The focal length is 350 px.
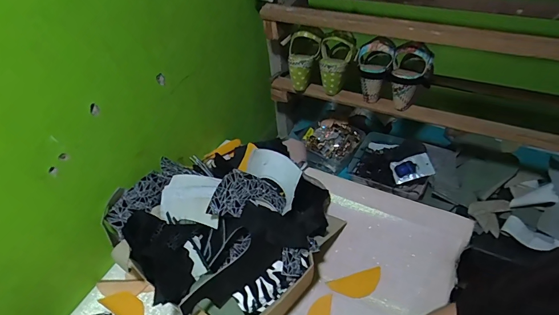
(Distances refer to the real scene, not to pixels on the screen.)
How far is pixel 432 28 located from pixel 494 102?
1.158 ft

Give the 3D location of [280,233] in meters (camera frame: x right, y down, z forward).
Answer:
(0.002, 0.126, 0.585)

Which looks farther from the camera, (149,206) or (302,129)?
(302,129)

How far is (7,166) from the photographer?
0.486 metres

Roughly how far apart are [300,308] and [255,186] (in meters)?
0.232

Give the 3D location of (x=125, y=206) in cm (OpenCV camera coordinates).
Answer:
(-29.1, 9.2, 66.4)

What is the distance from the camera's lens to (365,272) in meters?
0.667

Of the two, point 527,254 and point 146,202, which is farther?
point 527,254

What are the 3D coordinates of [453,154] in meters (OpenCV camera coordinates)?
(0.462, -0.008, 0.934)

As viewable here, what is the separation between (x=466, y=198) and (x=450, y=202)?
0.137ft

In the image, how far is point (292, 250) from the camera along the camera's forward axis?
0.577m

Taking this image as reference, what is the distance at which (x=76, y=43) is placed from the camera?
520 mm

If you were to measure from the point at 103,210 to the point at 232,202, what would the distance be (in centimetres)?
23.7

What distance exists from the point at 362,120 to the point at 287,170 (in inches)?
22.83

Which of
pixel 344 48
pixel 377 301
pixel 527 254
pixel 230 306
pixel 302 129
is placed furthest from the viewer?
pixel 302 129

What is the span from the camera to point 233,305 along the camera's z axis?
1.851 ft

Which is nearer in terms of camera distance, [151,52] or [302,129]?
[151,52]

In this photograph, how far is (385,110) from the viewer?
830 mm

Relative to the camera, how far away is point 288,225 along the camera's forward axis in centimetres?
60.0

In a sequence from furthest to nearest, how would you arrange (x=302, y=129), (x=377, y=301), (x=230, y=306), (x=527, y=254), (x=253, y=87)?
(x=302, y=129) → (x=253, y=87) → (x=527, y=254) → (x=377, y=301) → (x=230, y=306)

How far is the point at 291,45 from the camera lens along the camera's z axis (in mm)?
848

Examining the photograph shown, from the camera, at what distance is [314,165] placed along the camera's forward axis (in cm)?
101.2

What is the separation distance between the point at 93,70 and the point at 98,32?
5.9 centimetres
